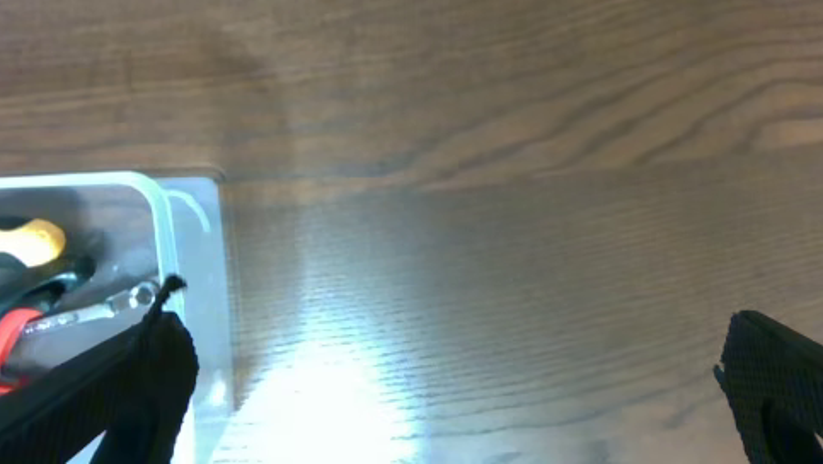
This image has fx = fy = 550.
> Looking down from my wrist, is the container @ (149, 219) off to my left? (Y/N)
Y
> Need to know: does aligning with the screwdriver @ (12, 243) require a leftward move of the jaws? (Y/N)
Y
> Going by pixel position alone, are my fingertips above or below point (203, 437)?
above
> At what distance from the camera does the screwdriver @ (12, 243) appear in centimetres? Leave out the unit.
31.9
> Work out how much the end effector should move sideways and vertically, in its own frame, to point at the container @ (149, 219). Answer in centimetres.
left by 19.5, down by 11.1
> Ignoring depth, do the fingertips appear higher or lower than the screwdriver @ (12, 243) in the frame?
lower
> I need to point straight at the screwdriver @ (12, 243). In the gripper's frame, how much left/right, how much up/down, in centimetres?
left by 25.8, down by 10.8
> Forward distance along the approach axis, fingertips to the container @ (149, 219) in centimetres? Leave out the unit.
22.8
